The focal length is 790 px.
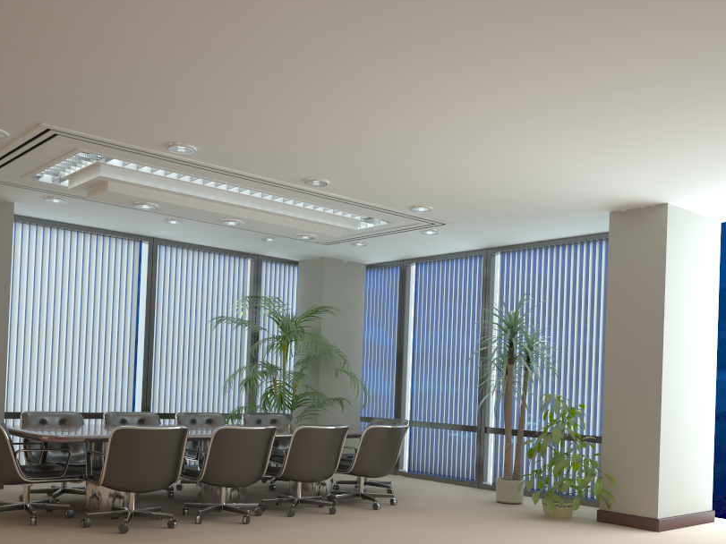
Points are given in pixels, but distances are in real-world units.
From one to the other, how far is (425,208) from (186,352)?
430cm

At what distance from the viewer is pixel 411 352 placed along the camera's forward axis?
439 inches

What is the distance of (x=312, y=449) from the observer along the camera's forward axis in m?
7.15

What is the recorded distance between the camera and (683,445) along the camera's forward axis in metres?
7.46

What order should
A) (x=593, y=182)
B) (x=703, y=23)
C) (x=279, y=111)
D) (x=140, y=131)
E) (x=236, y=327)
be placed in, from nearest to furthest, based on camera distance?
(x=703, y=23) → (x=279, y=111) → (x=140, y=131) → (x=593, y=182) → (x=236, y=327)

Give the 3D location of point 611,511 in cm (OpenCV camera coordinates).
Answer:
(240, 230, 741)

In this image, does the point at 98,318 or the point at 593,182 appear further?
the point at 98,318

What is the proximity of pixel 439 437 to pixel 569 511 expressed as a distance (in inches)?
121

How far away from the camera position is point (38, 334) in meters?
9.31

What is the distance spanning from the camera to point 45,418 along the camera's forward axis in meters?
7.74

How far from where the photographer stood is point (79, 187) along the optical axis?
24.0 feet

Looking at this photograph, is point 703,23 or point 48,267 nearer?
point 703,23

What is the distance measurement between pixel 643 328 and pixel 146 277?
6.07 metres

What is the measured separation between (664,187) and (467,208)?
1.88m

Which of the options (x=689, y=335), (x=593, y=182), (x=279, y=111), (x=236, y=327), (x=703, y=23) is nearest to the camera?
(x=703, y=23)

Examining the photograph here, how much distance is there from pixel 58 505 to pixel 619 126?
5337 mm

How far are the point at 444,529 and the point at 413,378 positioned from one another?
14.3ft

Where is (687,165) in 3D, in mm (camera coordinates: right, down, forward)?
(2510, -814, 6280)

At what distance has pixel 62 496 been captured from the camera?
25.4 ft

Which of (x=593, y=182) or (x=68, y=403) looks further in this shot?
(x=68, y=403)

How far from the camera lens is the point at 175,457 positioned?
6.31m

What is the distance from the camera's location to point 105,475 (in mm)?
6071

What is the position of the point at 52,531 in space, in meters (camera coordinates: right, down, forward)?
(-2.44, 2.03, 5.98)
